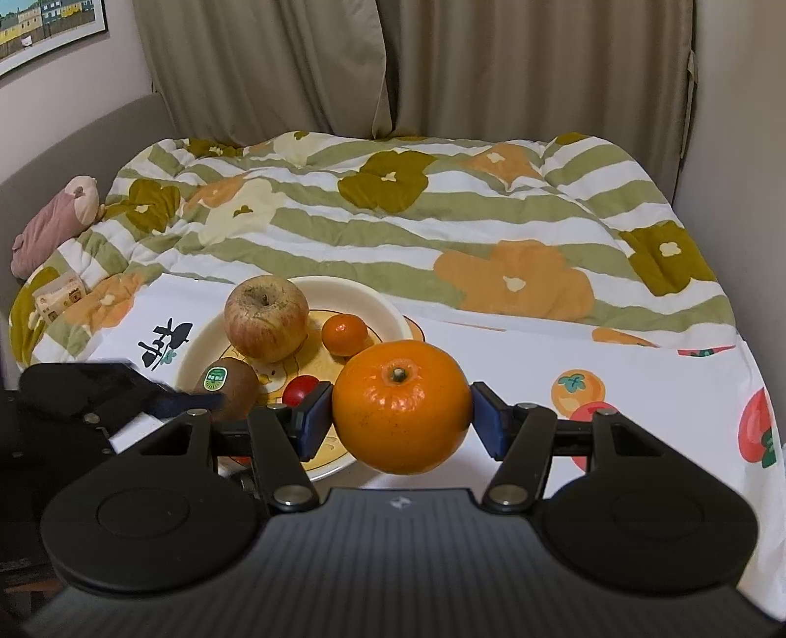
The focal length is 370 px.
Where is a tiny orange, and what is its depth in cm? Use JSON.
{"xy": [345, 333], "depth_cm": 27.8}
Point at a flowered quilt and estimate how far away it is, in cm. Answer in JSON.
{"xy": [465, 231], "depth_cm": 71.5}
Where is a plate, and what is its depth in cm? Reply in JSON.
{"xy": [331, 295], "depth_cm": 32.7}
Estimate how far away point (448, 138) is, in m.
1.180
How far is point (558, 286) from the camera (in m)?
0.573
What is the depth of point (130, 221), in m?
0.857
